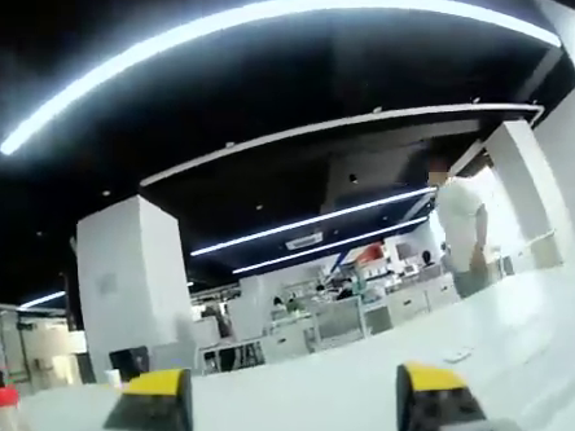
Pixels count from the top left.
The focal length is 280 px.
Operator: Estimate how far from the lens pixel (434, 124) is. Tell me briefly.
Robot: The z-distance from the camera to pixel (434, 124) is 140.6 inches.
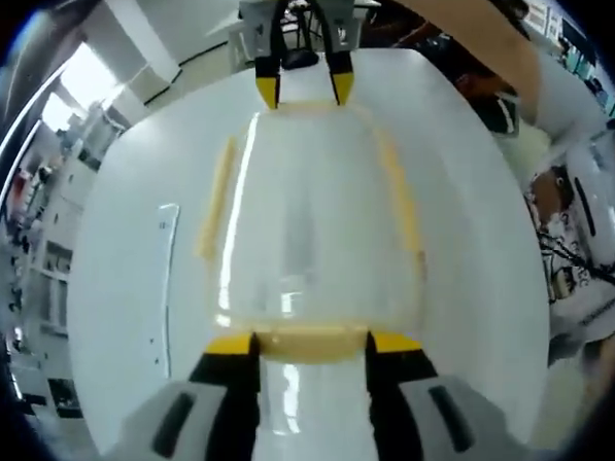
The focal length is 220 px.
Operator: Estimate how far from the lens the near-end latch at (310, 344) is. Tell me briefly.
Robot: The z-distance from the camera to the near-end latch at (310, 344) is 4.1 inches.
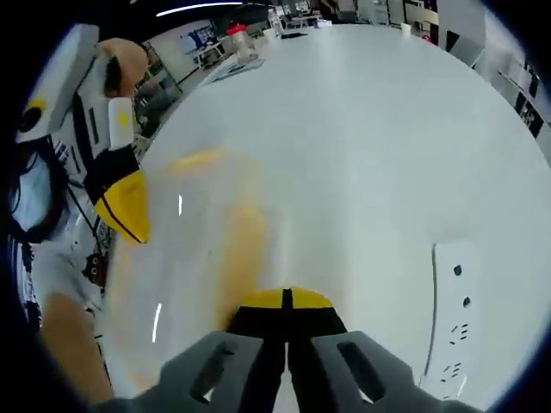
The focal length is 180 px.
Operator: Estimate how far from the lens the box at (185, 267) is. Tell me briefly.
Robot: The z-distance from the camera to the box at (185, 267) is 6.9 inches.
